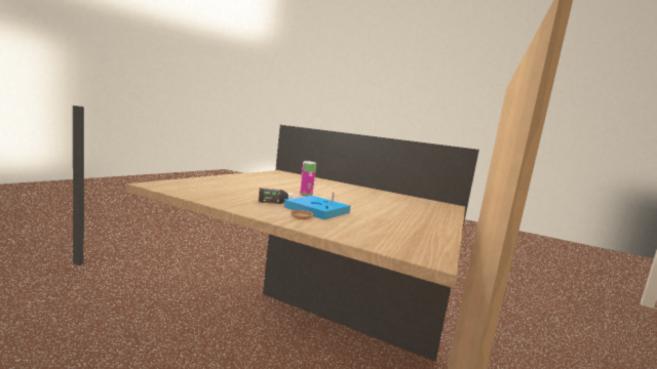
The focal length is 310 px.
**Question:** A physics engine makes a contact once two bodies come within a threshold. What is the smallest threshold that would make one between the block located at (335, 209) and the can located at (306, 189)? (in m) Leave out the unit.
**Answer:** 0.098

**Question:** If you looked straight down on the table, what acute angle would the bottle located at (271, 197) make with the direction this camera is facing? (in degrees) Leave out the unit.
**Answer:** 75

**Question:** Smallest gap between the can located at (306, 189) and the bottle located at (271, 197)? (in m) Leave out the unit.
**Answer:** 0.156

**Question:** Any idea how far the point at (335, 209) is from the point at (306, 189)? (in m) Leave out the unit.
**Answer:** 0.288

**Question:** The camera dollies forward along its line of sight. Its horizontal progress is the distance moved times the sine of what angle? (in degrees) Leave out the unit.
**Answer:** 81

